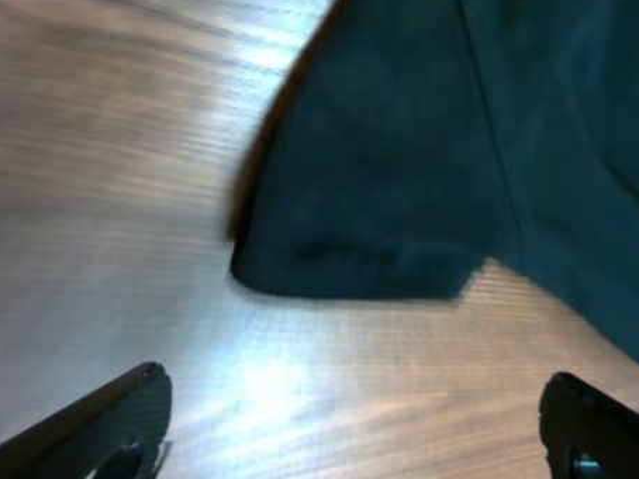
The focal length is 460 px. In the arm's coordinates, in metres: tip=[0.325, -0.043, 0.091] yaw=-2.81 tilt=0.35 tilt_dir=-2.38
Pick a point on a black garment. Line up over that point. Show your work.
Black garment: pixel (543, 120)
Where the gripper would land: (279, 236)
Gap right in the image ≈ 0.121 m
Gap up in the image ≈ 0.045 m
Image right, in the arm's axes = (cos(yaw), sin(yaw)) = (cos(-2.81), sin(-2.81)) = (-0.946, -0.326)
Image up, in the arm's axes = (-sin(yaw), cos(yaw)) = (0.326, -0.946)
Move = gap right × image right + gap up × image up = 0.121 × (-0.946, -0.326) + 0.045 × (0.326, -0.946) = (-0.100, -0.082) m
Target = tip + move = (0.325, -0.043) + (-0.100, -0.082) = (0.225, -0.125) m
Length of the move = √((-0.100)² + (-0.082)²) = 0.129 m
Lined up before the move (within 0.02 m)? 0.129 ≥ 0.02, so no
